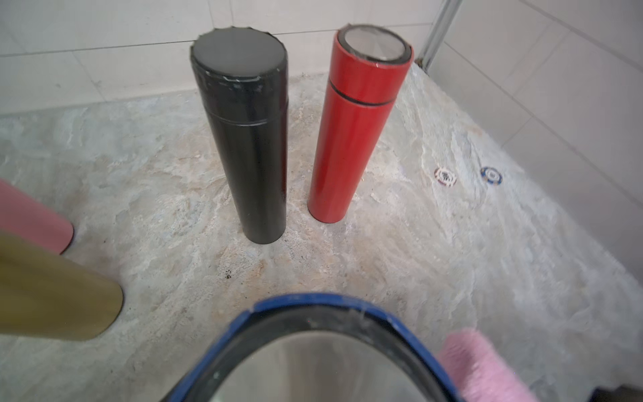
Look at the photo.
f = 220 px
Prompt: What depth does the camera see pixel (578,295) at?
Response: roughly 32.5 cm

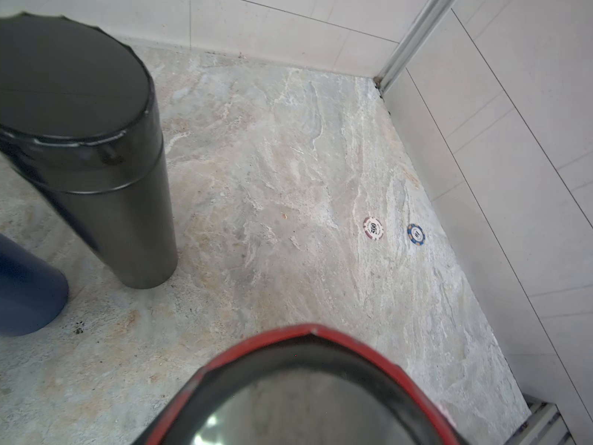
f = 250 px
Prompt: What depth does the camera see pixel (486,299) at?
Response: roughly 47.5 cm

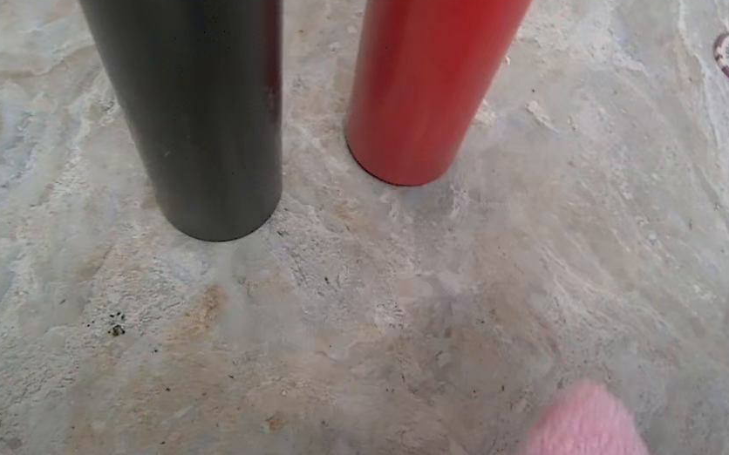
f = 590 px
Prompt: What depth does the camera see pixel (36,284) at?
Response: roughly 27.0 cm

